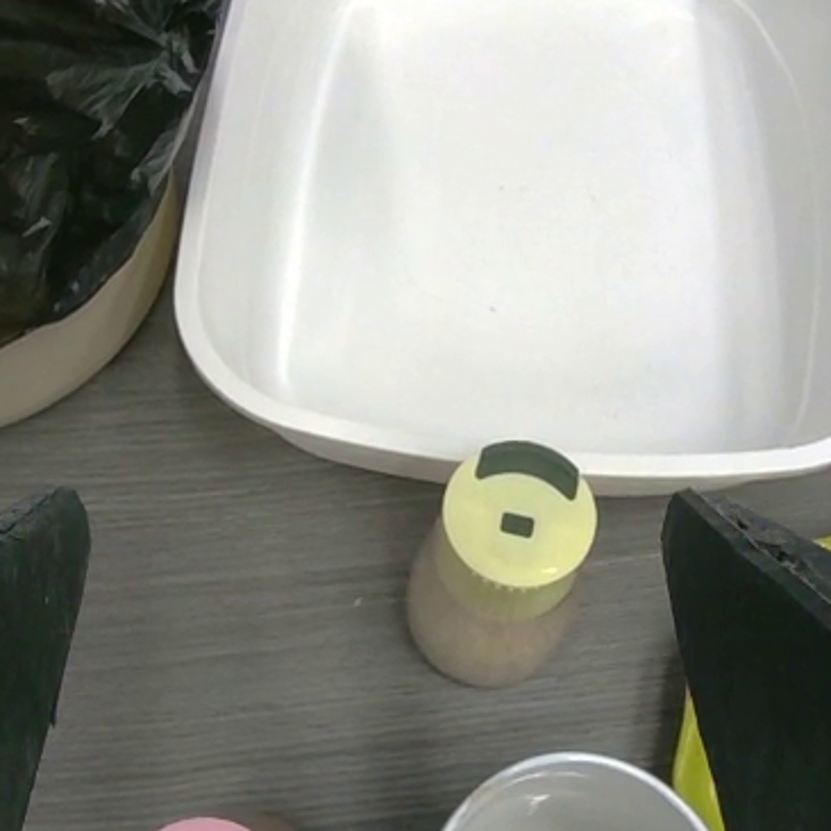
Would carrying the yellow lid to the white tub at (539,237) move it farther from the camera or closer to the camera?
[A] farther [B] closer
Answer: A
Is the yellow lid too broad to fit between fingers with a 80 millimetres opening?
[A] No [B] Yes
Answer: A
Up or down in the image: which way must the yellow lid move to reach the white tub at (539,237)?
[A] up [B] down
Answer: A
